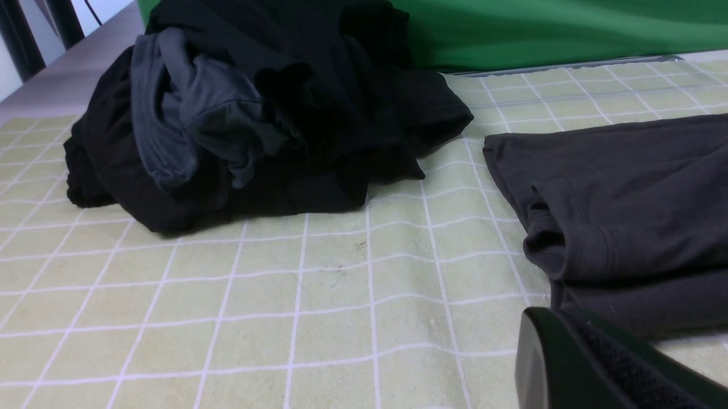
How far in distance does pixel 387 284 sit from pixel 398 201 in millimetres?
94

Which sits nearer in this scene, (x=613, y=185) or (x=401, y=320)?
(x=401, y=320)

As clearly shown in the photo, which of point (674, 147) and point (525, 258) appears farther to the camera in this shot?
point (674, 147)

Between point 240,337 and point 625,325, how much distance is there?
216 mm

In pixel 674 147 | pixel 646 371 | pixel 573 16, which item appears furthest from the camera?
pixel 573 16

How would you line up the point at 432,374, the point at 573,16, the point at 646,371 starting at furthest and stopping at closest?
1. the point at 573,16
2. the point at 432,374
3. the point at 646,371

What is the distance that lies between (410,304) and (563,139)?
243 mm

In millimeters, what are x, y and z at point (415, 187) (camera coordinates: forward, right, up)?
(428, 41, 20)

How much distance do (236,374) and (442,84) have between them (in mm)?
331

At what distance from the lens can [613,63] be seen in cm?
61.3

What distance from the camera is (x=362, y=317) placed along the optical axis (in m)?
0.311

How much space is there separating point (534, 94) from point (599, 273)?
1.076ft

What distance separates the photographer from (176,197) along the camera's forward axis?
0.377 metres

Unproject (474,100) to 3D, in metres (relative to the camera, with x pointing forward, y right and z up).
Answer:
(0.557, 0.117, 0.120)

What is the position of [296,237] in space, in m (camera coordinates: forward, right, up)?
(0.383, -0.052, -0.020)

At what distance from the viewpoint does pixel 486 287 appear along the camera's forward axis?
32.5cm

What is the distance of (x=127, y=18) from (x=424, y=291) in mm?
956

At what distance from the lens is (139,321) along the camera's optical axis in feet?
1.066

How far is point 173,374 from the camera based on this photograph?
28.9 centimetres

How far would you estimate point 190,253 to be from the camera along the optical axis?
0.378m

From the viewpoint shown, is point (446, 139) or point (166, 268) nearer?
point (166, 268)

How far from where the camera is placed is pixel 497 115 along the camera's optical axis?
1.722ft

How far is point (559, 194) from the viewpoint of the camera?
1.152 ft
